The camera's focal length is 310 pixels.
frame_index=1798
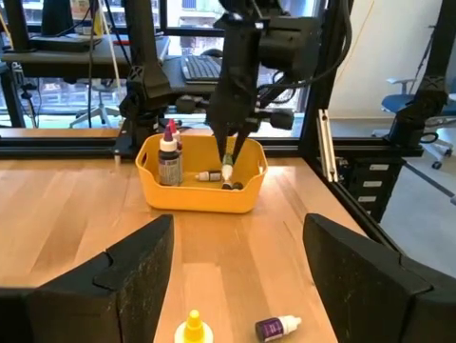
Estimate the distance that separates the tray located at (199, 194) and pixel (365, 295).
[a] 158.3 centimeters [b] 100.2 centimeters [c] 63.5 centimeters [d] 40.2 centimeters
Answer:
[d] 40.2 centimeters
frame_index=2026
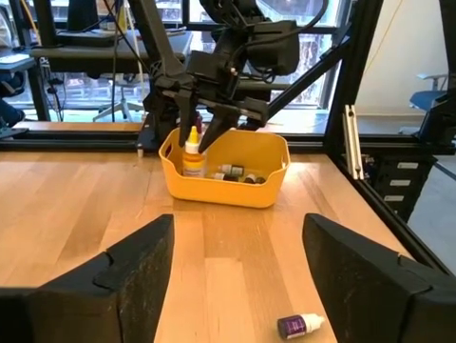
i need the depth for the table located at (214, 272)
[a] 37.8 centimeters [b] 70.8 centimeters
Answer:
[a] 37.8 centimeters
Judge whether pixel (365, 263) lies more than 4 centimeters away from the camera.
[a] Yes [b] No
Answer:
[a] Yes
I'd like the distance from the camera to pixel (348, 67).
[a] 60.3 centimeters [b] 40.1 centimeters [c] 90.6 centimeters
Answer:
[a] 60.3 centimeters
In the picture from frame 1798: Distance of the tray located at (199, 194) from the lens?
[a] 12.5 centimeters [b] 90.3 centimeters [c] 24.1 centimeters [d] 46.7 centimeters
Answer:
[d] 46.7 centimeters
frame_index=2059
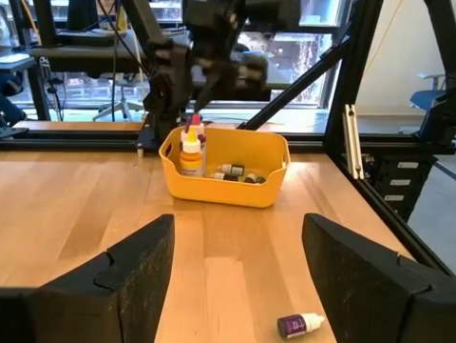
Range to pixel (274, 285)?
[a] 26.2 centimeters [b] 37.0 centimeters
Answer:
[b] 37.0 centimeters
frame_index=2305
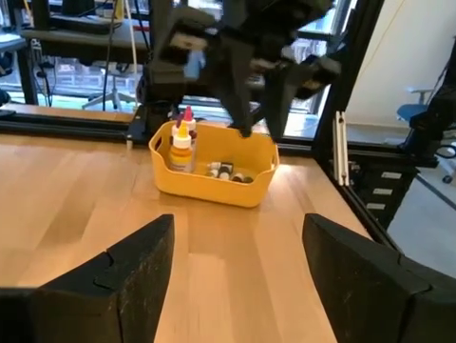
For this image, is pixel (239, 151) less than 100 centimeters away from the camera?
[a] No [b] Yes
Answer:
[b] Yes
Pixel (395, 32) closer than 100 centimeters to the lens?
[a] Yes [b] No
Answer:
[b] No
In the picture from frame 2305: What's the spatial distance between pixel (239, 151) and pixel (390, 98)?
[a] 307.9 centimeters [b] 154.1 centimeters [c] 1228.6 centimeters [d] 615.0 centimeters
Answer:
[a] 307.9 centimeters
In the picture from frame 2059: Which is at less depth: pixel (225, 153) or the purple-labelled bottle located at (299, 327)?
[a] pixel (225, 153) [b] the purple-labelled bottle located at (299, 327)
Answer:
[b] the purple-labelled bottle located at (299, 327)
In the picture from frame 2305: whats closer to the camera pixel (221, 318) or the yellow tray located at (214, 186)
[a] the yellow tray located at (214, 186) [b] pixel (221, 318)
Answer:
[b] pixel (221, 318)
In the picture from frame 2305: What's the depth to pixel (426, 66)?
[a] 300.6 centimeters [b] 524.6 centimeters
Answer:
[a] 300.6 centimeters
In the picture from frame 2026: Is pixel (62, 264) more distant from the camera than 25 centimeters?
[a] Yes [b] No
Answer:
[a] Yes
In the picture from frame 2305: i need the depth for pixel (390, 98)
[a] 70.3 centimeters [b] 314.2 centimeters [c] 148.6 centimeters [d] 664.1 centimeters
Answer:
[b] 314.2 centimeters
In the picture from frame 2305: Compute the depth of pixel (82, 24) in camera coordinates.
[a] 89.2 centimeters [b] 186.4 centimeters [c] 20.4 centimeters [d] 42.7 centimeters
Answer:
[a] 89.2 centimeters
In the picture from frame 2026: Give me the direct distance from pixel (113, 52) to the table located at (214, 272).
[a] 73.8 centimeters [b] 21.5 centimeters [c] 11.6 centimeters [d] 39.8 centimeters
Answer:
[a] 73.8 centimeters
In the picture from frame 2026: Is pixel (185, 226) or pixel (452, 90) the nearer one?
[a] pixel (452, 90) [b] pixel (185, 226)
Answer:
[b] pixel (185, 226)
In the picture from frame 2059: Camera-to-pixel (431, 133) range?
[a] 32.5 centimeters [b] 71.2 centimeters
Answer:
[b] 71.2 centimeters
